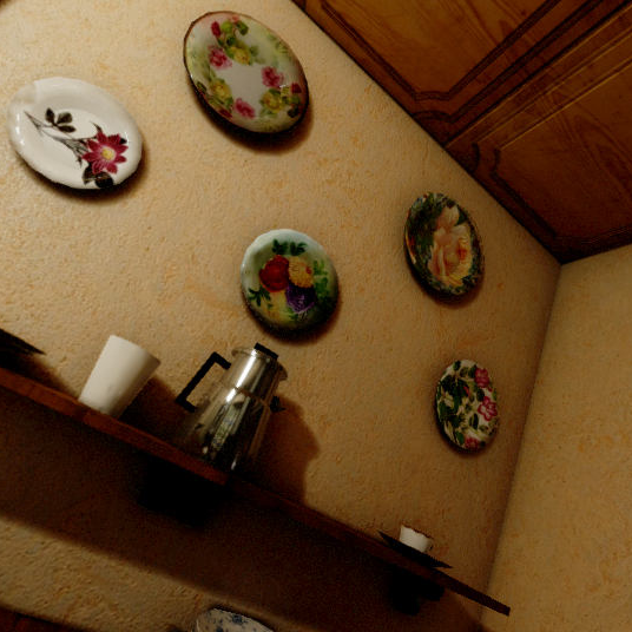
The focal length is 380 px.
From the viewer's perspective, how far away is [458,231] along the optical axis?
1.45 m

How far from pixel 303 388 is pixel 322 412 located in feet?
0.29

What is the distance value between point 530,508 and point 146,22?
73.2 inches

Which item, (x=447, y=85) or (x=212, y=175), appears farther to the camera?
(x=447, y=85)

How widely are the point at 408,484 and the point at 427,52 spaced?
1364 mm

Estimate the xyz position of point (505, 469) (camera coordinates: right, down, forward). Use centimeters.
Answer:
(68, 56, 136)

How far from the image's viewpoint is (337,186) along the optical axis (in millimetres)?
1244

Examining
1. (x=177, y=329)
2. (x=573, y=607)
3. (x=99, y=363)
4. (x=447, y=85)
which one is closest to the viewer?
(x=99, y=363)

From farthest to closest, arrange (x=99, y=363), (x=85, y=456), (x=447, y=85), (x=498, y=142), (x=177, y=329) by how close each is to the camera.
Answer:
(x=498, y=142), (x=447, y=85), (x=177, y=329), (x=85, y=456), (x=99, y=363)

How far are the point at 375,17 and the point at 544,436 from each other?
1.51 m

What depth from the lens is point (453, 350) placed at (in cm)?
135

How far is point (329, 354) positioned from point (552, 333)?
1.05 metres

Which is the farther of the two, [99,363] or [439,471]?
[439,471]

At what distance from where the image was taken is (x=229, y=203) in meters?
1.05

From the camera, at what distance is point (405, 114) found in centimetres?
146

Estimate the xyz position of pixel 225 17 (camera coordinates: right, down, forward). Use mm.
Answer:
(-259, -841, 1115)

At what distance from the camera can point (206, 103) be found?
3.37 feet

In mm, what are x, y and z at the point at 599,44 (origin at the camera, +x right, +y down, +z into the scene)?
(760, -726, 1105)

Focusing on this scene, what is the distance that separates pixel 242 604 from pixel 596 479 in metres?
1.09

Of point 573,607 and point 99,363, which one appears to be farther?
point 573,607

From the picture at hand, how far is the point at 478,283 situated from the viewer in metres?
1.48

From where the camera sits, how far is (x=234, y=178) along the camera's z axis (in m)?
1.07

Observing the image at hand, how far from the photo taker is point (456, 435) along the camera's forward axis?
124 centimetres
